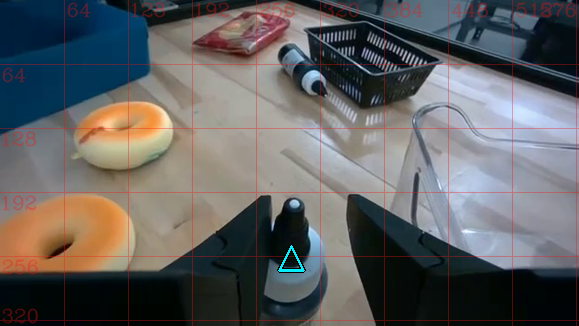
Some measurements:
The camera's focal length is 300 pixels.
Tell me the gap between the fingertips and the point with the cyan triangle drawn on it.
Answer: 1.9 centimeters
